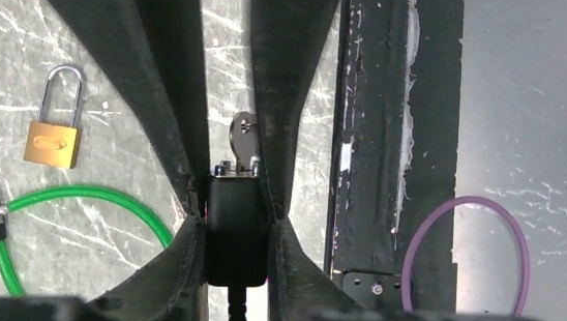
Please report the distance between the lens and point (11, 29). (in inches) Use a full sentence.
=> From the viewpoint of this photo, point (11, 29) is 20 in away.
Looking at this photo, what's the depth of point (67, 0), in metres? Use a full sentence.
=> Point (67, 0) appears at a camera distance of 0.07 m.
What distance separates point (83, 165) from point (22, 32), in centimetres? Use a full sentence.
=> The 3D distance between point (83, 165) and point (22, 32) comes to 17 cm.
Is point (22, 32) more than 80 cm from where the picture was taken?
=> No.
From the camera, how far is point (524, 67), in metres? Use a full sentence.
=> From where the picture was taken, point (524, 67) is about 0.47 m away.
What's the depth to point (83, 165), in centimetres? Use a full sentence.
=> From the viewpoint of this photo, point (83, 165) is 49 cm away.
